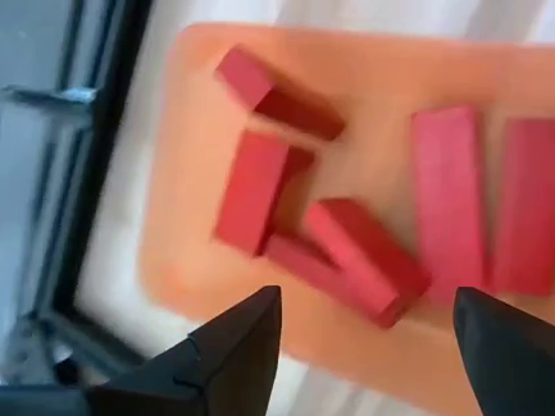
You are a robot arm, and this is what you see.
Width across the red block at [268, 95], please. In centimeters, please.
roughly 1.6 centimeters
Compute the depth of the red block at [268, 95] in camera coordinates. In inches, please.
6.1 inches, roughly.
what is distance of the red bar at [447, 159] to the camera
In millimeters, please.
The camera is 185 millimeters from the red bar at [447, 159].
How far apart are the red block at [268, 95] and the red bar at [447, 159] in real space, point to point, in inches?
They're about 3.3 inches apart.
